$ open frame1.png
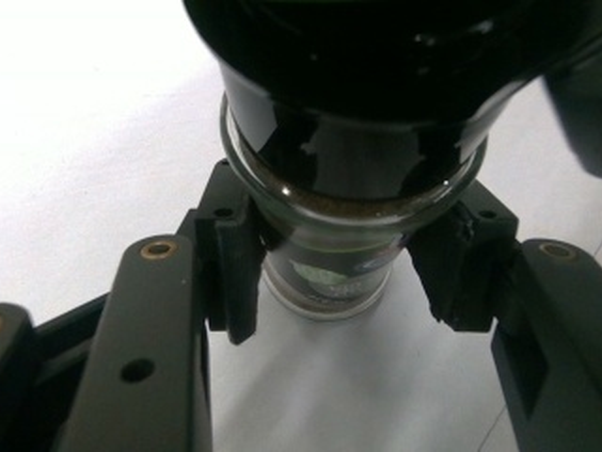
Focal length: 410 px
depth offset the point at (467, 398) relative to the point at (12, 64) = -0.052 m
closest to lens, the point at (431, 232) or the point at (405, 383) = The point at (431, 232)
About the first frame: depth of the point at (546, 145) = 0.153 m
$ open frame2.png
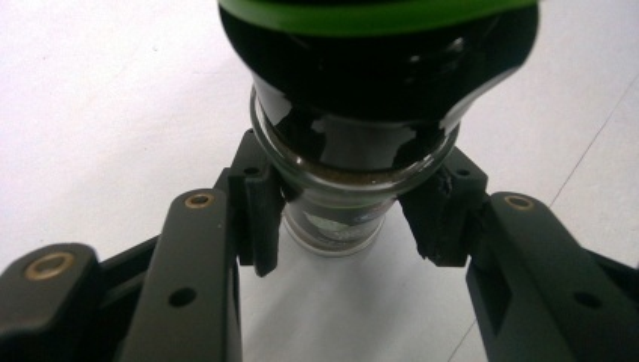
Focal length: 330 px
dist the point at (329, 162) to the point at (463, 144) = 0.119 m
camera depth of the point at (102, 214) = 0.135 m
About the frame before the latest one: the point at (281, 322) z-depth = 0.128 m
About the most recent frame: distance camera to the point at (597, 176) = 0.145 m
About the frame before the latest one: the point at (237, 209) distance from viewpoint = 0.062 m
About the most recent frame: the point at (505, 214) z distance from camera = 0.050 m
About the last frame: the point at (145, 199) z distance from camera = 0.138 m
